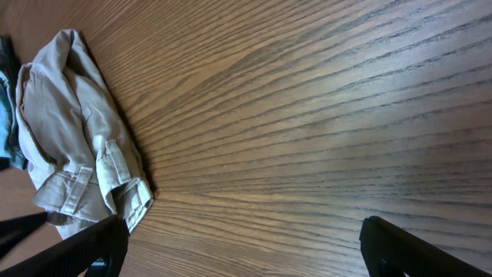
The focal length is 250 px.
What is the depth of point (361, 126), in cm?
16.5
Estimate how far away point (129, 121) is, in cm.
31.7
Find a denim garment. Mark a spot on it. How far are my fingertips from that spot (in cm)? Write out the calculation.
Where the fingertips would meet: pixel (243, 229), depth ≈ 9.5 cm
Denim garment: pixel (12, 158), depth ≈ 50.2 cm
Ahead = object depth - fingertip depth = 50.2 - 9.5 = 40.7 cm
Right of the fingertips ≈ -47.0 cm
Down from the fingertips ≈ 0.9 cm
Straight-line distance = sqrt(ahead^2 + right^2 + down^2) = sqrt(40.7^2 + (-47.0)^2 + 0.9^2) = 62.2 cm
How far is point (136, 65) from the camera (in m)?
0.288
